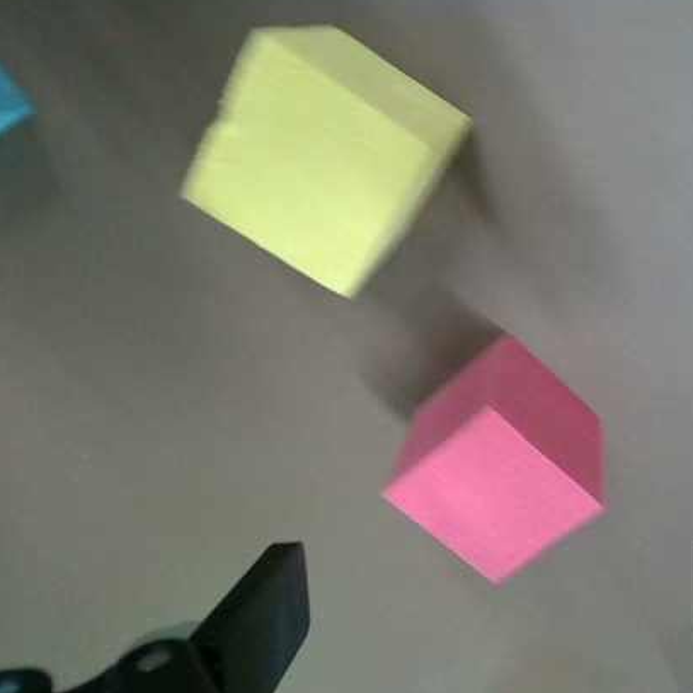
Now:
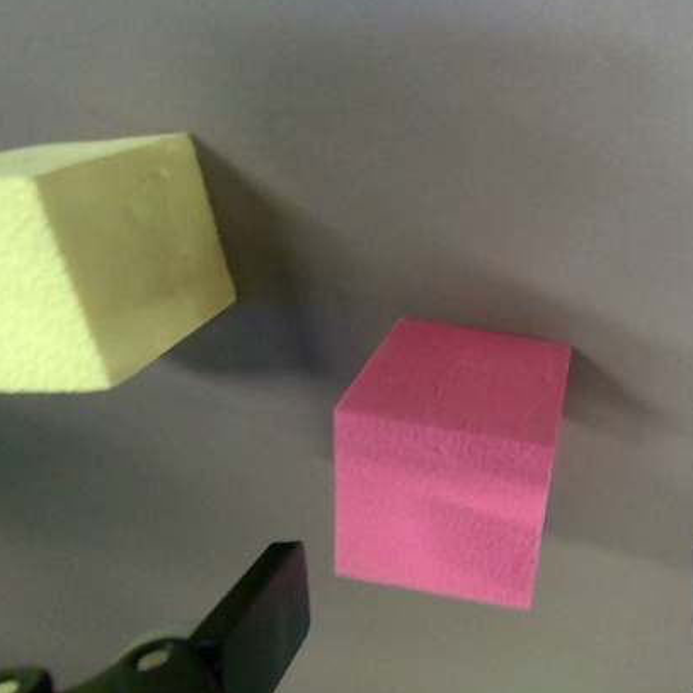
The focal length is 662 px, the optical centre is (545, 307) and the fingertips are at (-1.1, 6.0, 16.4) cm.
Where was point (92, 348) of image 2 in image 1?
[359, 263]
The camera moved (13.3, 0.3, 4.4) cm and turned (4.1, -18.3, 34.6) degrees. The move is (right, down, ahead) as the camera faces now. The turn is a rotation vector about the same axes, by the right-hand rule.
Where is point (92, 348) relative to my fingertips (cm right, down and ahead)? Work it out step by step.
Same point in image 1: (359, 263)
Lens distortion: small
With the camera's turn undone = (359, 263) rotated by (-4.1, 18.3, -34.6) degrees = (584, 357)
Shift in x = 584 - 92 = 492 px
Pixels from centre = 584 - 545 = 39 px
Depth = (focal length · move right - pixels from centre · move ahead) / shift = (662 · 13.3 - 39 · 4.4) / 492 = (8804.6 - 171.6) / 492 = 8633 / 492 = 17.5 cm
Right of the camera = (x - centre x) · depth / focal length = (92 - 545) · 17.5 / 662 = -12.0 cm
Down from the camera = (y - centre y) · depth / focal length = (348 - 307) · 17.5 / 662 = 1.1 cm
From the fingertips = (right, down, depth) - fingertips = (-12.0, 1.1, 17.5) - (-1.1, 6.0, 16.4) = (-10.9, -4.9, 1.1) cm
If I closed now, would that point be between the fingertips? no
